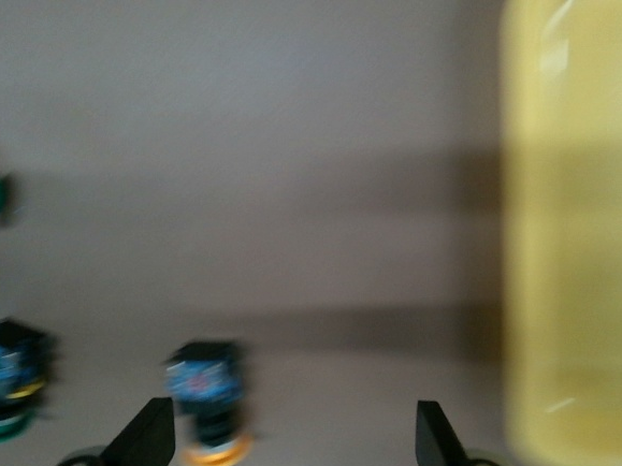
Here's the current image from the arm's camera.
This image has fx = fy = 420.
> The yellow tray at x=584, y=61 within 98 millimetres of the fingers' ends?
No
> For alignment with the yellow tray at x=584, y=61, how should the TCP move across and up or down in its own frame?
Right by 130 millimetres and up by 147 millimetres
